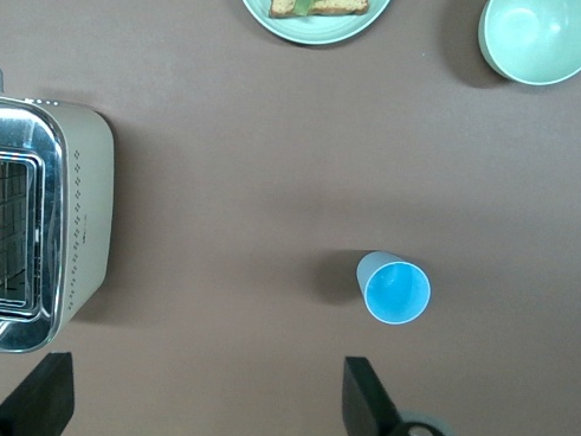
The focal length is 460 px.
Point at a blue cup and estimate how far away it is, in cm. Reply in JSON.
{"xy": [395, 288], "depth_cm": 58.9}
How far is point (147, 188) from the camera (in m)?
0.607
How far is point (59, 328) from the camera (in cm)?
46.5
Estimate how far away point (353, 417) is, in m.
0.137
